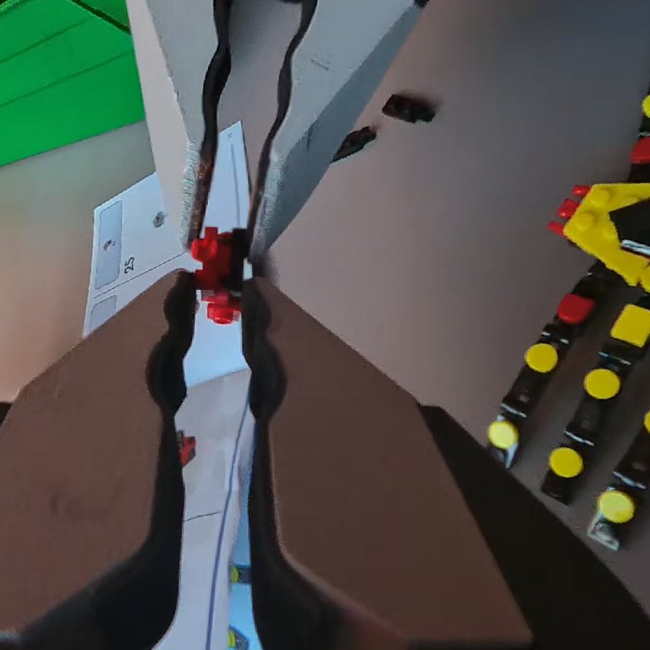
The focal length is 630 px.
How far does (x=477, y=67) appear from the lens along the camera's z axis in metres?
0.262

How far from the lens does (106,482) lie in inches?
3.02

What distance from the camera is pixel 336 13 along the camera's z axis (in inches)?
5.38

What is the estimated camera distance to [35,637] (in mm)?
59

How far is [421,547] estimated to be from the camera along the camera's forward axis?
76 mm

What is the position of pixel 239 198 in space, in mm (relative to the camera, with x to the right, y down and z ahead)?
(-44, -58, 297)

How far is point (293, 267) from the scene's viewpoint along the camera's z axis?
271mm

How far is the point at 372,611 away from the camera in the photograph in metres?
0.067

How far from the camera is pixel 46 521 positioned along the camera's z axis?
0.071m

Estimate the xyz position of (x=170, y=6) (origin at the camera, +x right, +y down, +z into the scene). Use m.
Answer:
(-0.034, -0.067, 0.133)

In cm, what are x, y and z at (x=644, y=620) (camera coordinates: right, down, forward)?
(3.2, 3.1, 7.2)

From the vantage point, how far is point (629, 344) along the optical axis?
0.187 meters
